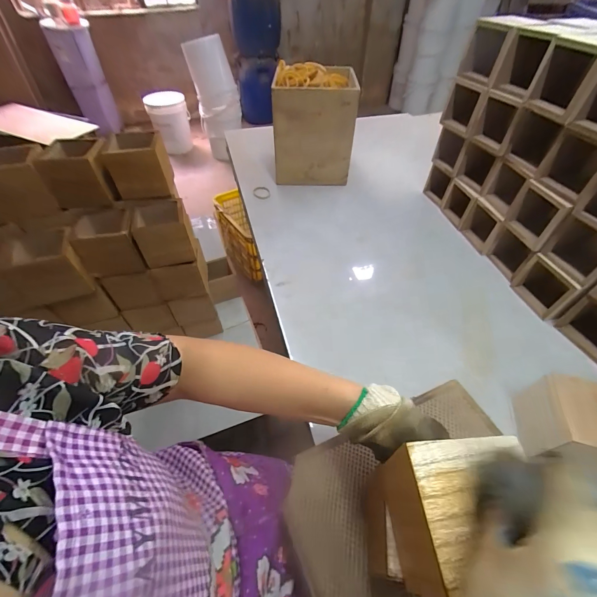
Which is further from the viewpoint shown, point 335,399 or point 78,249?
point 78,249

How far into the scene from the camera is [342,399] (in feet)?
1.00

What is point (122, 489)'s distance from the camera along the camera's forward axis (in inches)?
8.82

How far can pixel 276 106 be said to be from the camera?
27.59 inches

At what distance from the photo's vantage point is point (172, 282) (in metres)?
0.61

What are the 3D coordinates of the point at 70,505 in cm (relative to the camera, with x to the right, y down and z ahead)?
(-14.2, 12.9, 18.6)

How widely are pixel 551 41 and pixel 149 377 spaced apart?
0.73 m

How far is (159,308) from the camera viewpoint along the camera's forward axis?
0.66 m

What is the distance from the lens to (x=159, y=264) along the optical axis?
577 millimetres

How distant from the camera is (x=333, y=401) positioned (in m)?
0.31

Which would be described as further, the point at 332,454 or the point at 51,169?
the point at 51,169

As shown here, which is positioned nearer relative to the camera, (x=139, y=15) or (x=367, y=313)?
(x=367, y=313)

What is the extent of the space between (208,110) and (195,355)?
7.800ft

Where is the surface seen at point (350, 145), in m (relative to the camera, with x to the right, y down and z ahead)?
(0.132, -0.392, 0.765)

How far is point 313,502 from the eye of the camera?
35.2 centimetres

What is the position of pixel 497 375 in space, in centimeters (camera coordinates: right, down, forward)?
(31.2, 12.1, 46.9)

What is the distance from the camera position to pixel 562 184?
503mm

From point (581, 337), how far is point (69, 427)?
718 millimetres

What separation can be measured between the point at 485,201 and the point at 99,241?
2.520 ft

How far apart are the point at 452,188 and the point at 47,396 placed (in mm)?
839

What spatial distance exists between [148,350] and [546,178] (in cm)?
67.2

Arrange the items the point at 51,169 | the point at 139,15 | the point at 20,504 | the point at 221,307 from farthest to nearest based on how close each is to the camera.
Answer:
the point at 139,15 > the point at 221,307 > the point at 51,169 > the point at 20,504

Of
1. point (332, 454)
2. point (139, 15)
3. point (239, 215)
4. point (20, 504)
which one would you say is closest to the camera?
point (20, 504)
